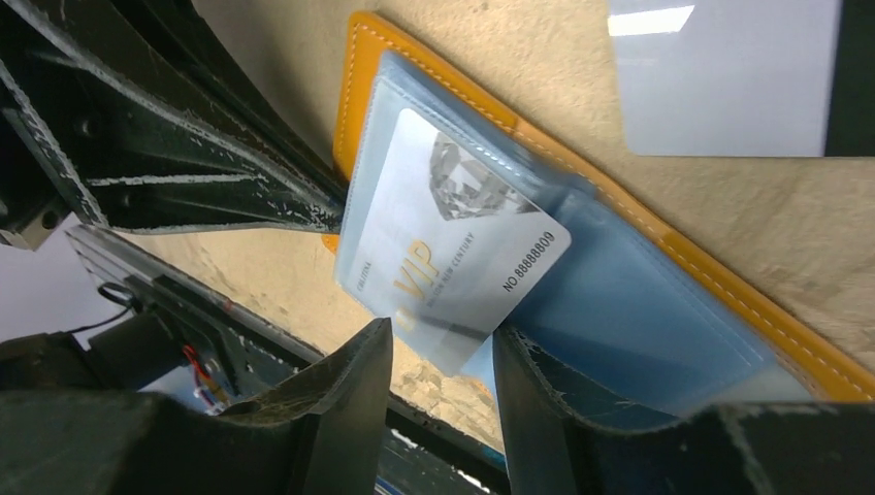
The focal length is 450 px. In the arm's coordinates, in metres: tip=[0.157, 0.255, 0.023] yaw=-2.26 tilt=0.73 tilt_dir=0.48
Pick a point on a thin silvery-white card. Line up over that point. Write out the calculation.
Thin silvery-white card: at (460, 246)
Where the gripper would land: (442, 330)
Gap right in the image ≈ 0.007 m
Gap up in the image ≈ 0.036 m
Image right, in the arm's axes = (cos(yaw), sin(yaw)) = (cos(-2.26), sin(-2.26)) = (-0.636, -0.772)
Image up, in the arm's axes = (-sin(yaw), cos(yaw)) = (0.772, -0.636)
Move = gap right × image right + gap up × image up = 0.007 × (-0.636, -0.772) + 0.036 × (0.772, -0.636) = (0.023, -0.028) m
New position = tip + move = (0.157, 0.255) + (0.023, -0.028) = (0.180, 0.227) m
Length of the move = √(0.023² + (-0.028)²) = 0.036 m
Lined up already (within 0.02 m)? 0.036 ≥ 0.02, so no
